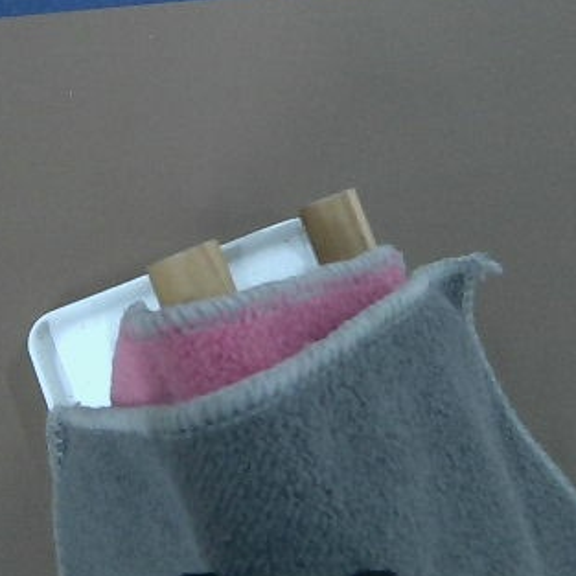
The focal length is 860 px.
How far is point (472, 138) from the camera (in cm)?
32.6
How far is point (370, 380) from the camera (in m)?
0.165
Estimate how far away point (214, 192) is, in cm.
30.1
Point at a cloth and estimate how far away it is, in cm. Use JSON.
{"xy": [376, 453], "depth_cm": 16.3}
